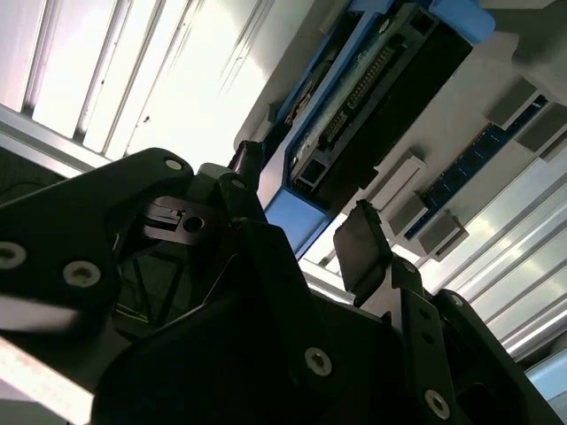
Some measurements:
> Quick sanity check: the spot at pixel (431, 69) more than 260 mm out from the camera? Answer yes or no.
No.
> From the spot at pixel (84, 40), how far is the spot at pixel (290, 349)? Use mm. No need to be exact.
268
> Need depth of the spot at pixel (290, 349) from the camera. Use mm. No need to be exact.
62
> What distance is the spot at pixel (141, 27) from the camera at? Use mm. No need to be exact.
238
> Determine whether the spot at pixel (209, 150) is positioned farther from the camera than the spot at pixel (478, 293). Answer yes or no.
No.
> How far is the spot at pixel (465, 190) beyond the spot at pixel (84, 40) as seen from the camera? Use mm. No need to be exact.
51
